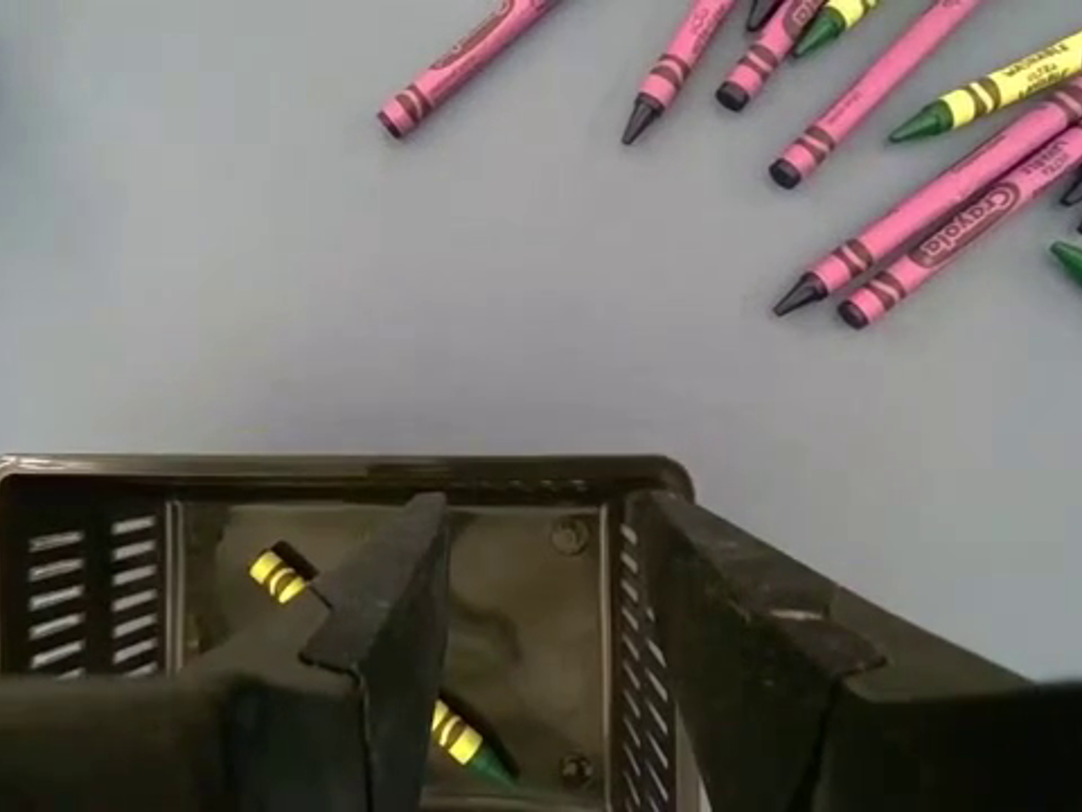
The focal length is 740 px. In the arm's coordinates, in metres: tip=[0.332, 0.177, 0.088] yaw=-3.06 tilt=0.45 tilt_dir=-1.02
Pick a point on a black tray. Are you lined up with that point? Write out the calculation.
Black tray: at (61, 479)
Where the gripper would land: (582, 495)
Offset right in the picture ≈ -0.118 m
Offset up in the picture ≈ 0.003 m
Picture right, in the arm's axes = (cos(yaw), sin(yaw)) = (cos(-3.06), sin(-3.06)) = (-0.997, -0.082)
Picture up, in the arm's axes = (-sin(yaw), cos(yaw)) = (0.082, -0.997)
Move = offset right × picture right + offset up × picture up = -0.118 × (-0.997, -0.082) + 0.003 × (0.082, -0.997) = (0.118, 0.007) m
Target = tip + move = (0.332, 0.177) + (0.118, 0.007) = (0.450, 0.184) m
Length of the move = √(0.118² + 0.007²) = 0.118 m
Lined up (within 0.02 m)? 0.118 ≥ 0.02, so no
